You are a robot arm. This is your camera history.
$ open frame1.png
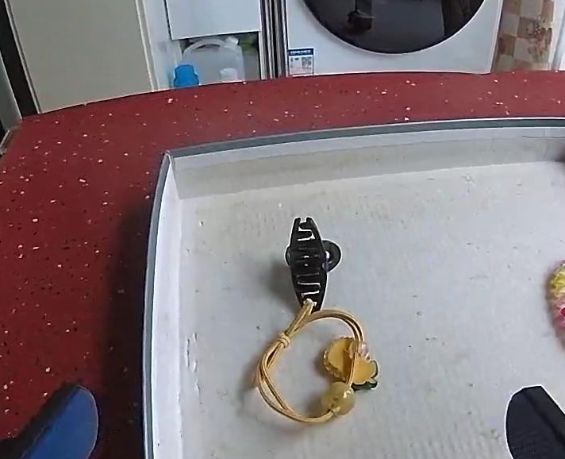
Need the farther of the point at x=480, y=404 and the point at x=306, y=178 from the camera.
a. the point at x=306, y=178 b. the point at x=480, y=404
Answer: a.
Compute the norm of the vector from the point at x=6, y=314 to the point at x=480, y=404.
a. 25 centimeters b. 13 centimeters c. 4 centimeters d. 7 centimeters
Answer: a.
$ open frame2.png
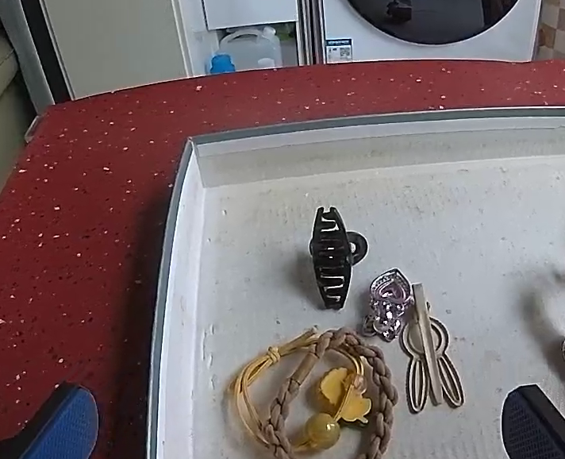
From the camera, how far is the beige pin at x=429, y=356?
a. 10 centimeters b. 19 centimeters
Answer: b.
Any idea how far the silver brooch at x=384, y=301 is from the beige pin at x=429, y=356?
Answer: 3 centimeters.
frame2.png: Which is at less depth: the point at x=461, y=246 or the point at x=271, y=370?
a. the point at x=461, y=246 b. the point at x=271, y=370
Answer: b.
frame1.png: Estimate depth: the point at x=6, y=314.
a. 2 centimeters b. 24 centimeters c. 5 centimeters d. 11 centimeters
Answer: b.
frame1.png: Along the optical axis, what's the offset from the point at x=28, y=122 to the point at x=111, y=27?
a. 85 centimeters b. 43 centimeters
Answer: b.
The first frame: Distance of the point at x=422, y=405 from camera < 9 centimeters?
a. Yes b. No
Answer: b.
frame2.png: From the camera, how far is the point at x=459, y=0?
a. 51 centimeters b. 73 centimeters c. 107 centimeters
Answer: c.
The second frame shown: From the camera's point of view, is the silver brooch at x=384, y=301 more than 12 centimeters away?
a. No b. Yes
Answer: b.
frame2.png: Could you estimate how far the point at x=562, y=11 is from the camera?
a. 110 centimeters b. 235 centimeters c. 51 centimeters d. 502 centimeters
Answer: a.
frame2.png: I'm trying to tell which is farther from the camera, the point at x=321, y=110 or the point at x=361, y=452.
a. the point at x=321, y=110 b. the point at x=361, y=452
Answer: a.
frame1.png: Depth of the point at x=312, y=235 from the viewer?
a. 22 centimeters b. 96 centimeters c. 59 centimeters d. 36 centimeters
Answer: a.
